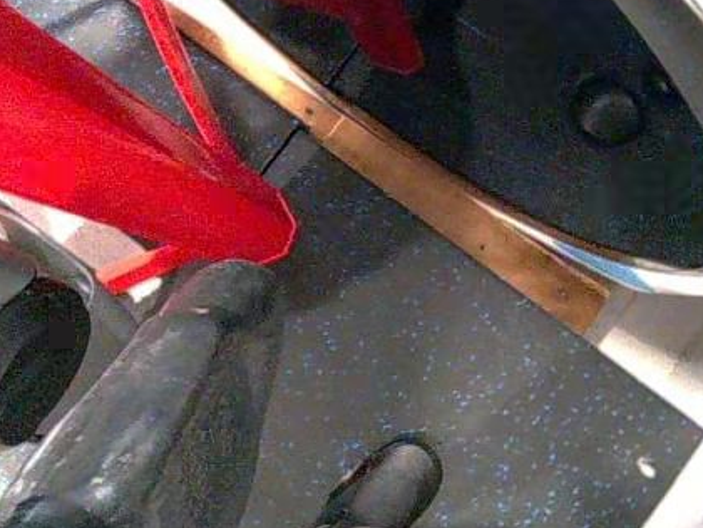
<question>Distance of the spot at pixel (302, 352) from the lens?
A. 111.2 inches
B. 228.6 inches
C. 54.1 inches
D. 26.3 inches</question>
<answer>D. 26.3 inches</answer>
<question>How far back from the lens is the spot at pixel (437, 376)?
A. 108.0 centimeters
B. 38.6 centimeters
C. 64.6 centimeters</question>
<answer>C. 64.6 centimeters</answer>
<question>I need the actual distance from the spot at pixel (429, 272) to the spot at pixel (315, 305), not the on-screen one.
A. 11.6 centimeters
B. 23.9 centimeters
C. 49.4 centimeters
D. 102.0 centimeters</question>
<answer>A. 11.6 centimeters</answer>
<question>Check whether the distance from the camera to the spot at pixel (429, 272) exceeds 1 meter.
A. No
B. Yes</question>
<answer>A. No</answer>
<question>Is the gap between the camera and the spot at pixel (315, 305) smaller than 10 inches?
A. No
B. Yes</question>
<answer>A. No</answer>
